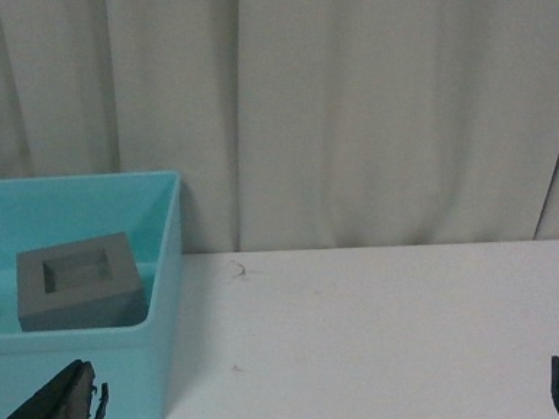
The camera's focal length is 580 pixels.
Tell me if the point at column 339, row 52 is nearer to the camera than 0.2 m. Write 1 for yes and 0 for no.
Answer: 0
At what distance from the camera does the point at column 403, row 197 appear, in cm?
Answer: 60.4 cm.
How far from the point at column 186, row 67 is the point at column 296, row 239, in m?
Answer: 0.213 m.
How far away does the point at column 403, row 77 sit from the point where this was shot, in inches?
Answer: 21.0 in.
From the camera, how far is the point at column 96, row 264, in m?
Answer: 0.462 m.
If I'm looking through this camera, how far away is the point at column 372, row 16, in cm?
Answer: 50.3 cm.
